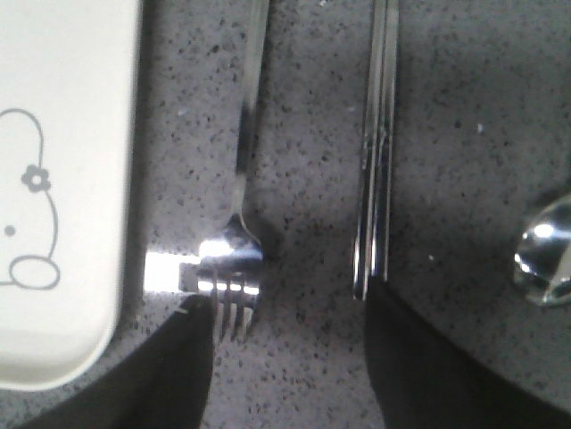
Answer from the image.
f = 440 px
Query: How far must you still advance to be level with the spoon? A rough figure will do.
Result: Depth-wise, along the approach, the spoon lies in front of the fingers by 62 mm.
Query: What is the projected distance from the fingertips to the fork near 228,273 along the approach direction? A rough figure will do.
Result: In the pointing direction, the distance still to close between the jaws and the fork near 228,273 is 55 mm.
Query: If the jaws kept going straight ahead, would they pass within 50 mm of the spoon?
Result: No
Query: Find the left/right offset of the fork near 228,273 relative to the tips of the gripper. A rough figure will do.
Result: Taken left-right from the claw, the fork near 228,273 is located 25 mm to the left.
